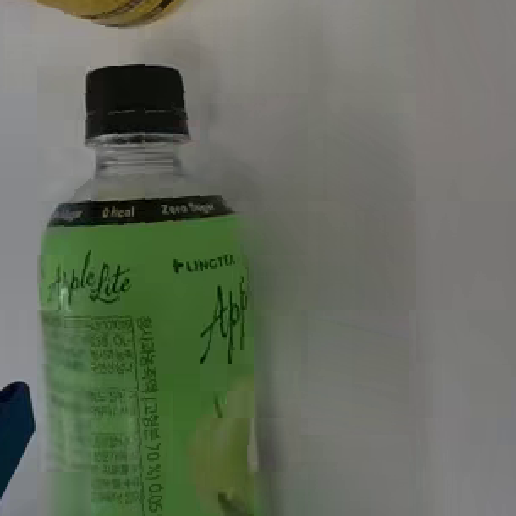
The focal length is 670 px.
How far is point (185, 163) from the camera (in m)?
0.24
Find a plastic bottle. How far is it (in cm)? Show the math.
Location: (158, 439)
Endpoints: (48, 413), (254, 399)
Span in the image = sqrt((254 - 48)^2 + (413 - 399)^2) = 206 px
Physical span ≈ 6.0 cm
Distance from the camera = focal length * physical span / span in the image = 670 * 6.0 / 206 = 19.5 cm
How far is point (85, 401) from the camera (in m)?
0.18
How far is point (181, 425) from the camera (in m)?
0.18
